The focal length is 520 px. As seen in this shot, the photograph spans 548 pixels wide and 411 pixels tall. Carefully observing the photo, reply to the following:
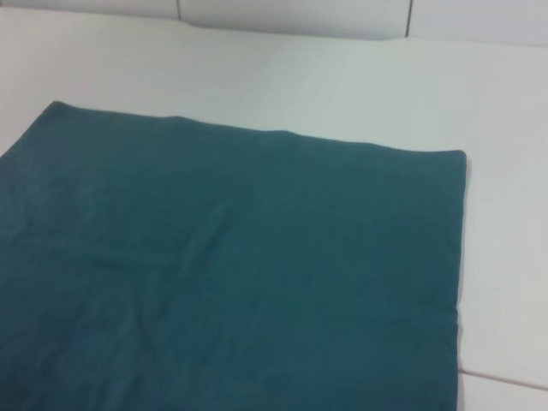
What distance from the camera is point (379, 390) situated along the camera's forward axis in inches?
14.35

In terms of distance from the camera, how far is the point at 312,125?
0.634 meters

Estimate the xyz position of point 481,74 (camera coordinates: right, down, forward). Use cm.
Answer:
(27.7, -18.2, 71.7)

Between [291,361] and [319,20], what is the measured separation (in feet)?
1.953

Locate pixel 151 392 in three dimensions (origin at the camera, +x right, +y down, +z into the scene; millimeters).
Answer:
(-89, 130, 366)

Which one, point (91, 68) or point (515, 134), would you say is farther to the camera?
point (91, 68)

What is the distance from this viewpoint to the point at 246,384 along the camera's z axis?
368mm

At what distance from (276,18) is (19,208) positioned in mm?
499

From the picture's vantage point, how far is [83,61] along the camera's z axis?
2.601ft

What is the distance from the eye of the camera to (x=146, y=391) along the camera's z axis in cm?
36.6

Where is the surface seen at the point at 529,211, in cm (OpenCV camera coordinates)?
(23.9, 0.5, 50.0)

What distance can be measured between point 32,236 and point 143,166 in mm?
138

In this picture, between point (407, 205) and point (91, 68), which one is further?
point (91, 68)

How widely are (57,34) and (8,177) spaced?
392 mm

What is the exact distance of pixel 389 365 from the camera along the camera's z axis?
0.379m

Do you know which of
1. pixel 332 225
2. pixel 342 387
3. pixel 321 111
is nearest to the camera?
pixel 342 387

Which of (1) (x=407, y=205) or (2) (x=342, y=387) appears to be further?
(1) (x=407, y=205)

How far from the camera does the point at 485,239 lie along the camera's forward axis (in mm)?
475

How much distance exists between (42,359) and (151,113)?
36.3 cm

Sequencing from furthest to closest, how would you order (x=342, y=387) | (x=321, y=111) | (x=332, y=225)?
(x=321, y=111), (x=332, y=225), (x=342, y=387)

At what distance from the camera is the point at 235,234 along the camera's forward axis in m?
0.492

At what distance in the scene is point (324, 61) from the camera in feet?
2.515

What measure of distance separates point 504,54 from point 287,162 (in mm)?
402
